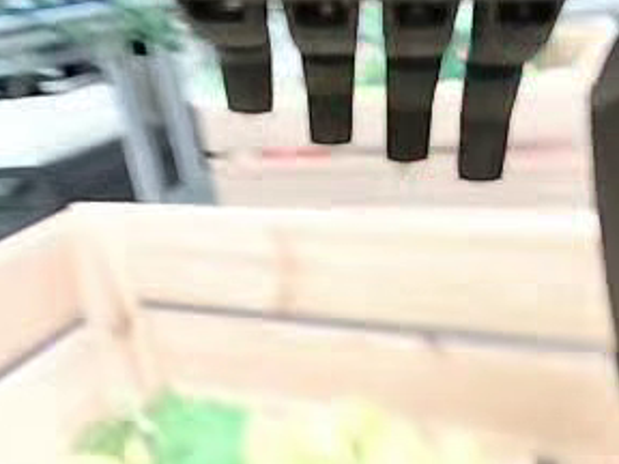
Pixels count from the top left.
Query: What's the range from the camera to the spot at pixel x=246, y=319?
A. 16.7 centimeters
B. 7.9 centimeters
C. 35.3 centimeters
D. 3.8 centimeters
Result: C
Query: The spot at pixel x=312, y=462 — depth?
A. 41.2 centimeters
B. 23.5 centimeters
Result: B
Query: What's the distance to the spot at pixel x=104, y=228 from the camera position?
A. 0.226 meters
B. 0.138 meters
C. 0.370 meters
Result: C
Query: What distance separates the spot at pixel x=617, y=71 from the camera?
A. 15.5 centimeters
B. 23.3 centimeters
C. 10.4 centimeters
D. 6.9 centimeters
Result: D
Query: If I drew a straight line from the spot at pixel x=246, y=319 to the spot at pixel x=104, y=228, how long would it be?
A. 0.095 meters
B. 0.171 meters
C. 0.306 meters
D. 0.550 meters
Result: A
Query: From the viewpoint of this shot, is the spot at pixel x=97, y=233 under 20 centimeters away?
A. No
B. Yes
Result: A
